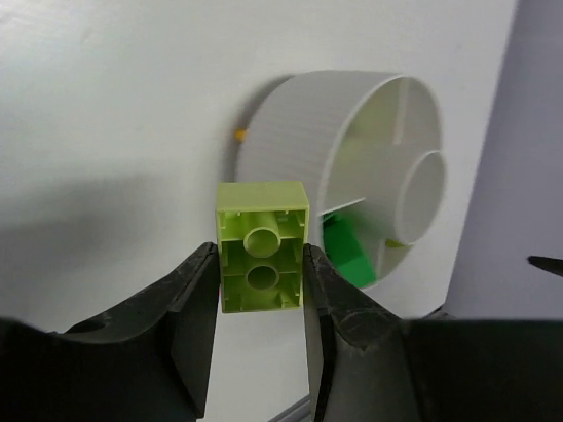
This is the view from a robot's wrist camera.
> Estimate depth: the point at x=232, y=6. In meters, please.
0.250 m.
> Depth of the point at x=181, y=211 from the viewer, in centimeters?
26.9 cm.
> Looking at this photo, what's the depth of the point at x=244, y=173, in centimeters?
28.2 cm.
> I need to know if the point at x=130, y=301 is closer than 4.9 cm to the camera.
Nope.
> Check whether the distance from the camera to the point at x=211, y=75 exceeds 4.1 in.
Yep.
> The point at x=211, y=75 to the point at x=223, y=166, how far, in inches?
2.4 in.
